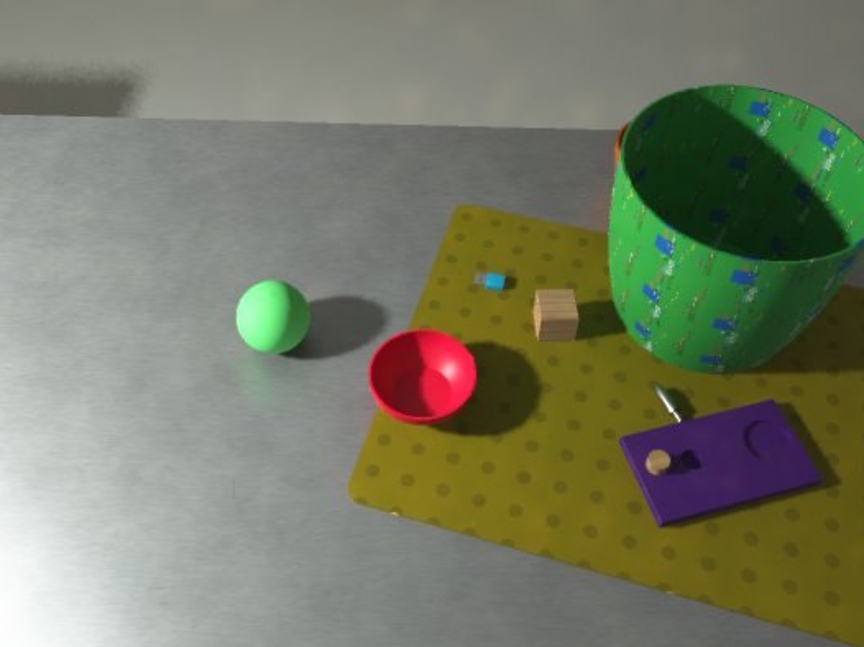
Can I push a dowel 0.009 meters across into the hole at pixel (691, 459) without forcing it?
Yes.
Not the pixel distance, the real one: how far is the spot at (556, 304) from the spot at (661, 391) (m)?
0.123
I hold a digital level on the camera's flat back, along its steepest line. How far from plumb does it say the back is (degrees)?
53
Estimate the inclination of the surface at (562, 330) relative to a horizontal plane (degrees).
90
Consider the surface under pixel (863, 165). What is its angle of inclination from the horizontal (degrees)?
89
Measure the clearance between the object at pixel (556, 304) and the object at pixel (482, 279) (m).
0.039
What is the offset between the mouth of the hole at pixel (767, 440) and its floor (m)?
0.004
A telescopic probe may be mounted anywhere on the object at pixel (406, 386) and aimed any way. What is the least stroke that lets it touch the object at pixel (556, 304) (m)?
0.078
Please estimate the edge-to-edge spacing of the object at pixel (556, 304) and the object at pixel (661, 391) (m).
0.087
